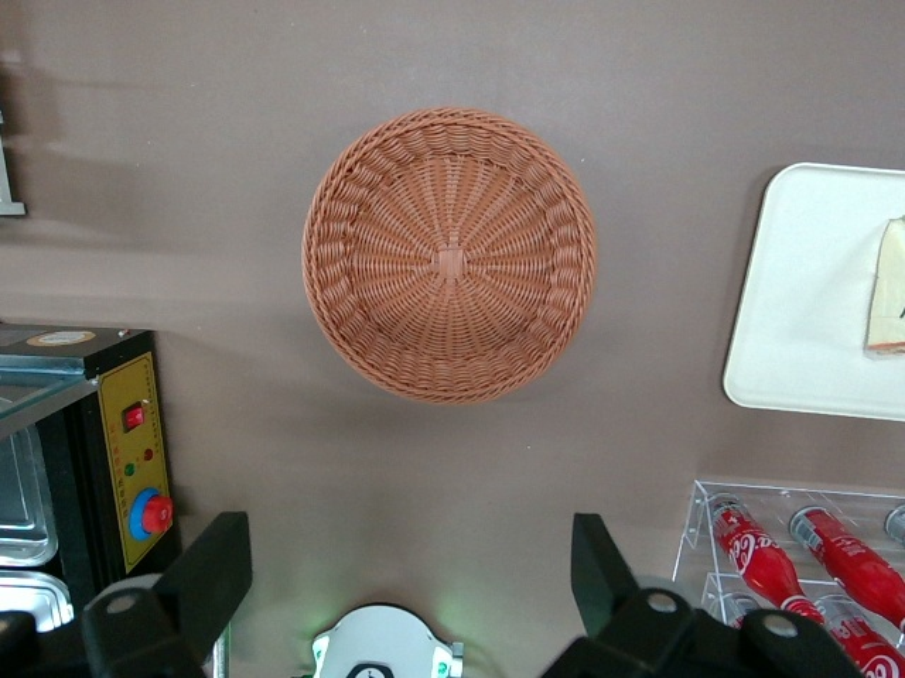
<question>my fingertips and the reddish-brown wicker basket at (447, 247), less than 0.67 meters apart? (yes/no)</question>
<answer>Yes.</answer>
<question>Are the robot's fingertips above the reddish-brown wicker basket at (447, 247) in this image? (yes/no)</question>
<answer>No.</answer>
